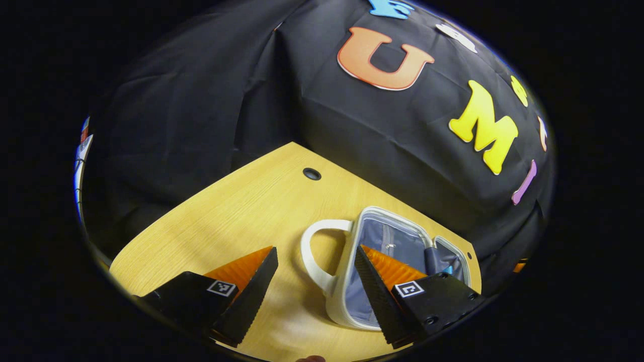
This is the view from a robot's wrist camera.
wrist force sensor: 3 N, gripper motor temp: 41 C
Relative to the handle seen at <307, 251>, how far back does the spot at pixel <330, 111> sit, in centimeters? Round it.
approximately 27 cm
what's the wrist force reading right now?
The wrist force sensor reads 3 N.
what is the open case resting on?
On the light wood tabletop
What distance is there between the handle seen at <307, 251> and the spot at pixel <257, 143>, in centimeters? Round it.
approximately 52 cm
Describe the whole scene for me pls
A two-fingered black and orange gripper is over a light wood tabletop, by an open case with a white handle and a grey-blue interior. Behind the table hangs black cloth with big colourful letters on it, including an orange U and a yellow M. The view is a round fisheye image with dark corners.
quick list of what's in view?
Gripper fingers, open case with a white handle, wooden table, black cloth, colourful letters
